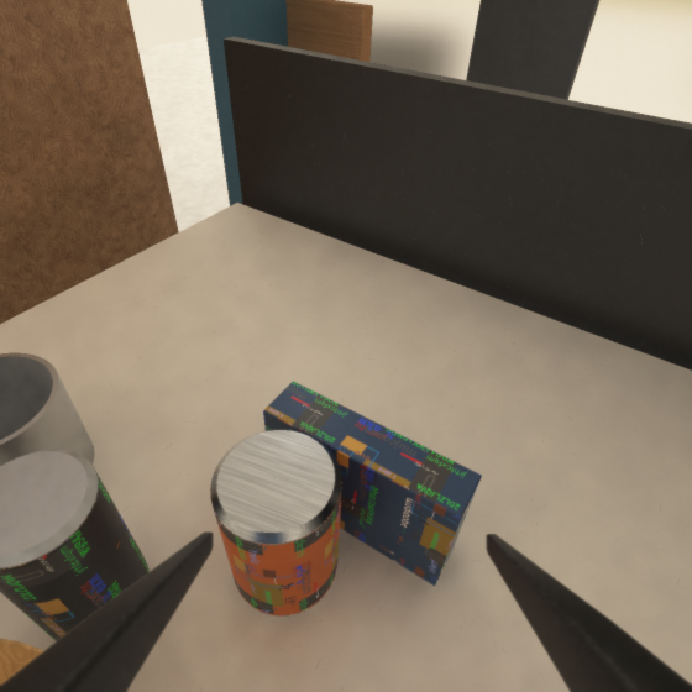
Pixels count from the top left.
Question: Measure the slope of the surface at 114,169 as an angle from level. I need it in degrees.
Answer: 90°

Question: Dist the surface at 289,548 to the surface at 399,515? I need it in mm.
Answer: 84 mm

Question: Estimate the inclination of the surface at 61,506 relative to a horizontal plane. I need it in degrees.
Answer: 0°

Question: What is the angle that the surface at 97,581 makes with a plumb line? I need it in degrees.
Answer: 0°

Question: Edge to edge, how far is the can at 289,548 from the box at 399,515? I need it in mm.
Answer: 5 mm

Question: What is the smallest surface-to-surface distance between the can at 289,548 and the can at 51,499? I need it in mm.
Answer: 56 mm

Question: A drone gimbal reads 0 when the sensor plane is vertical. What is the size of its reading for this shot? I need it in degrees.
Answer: 42°

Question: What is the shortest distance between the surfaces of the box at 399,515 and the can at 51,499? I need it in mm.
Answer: 103 mm

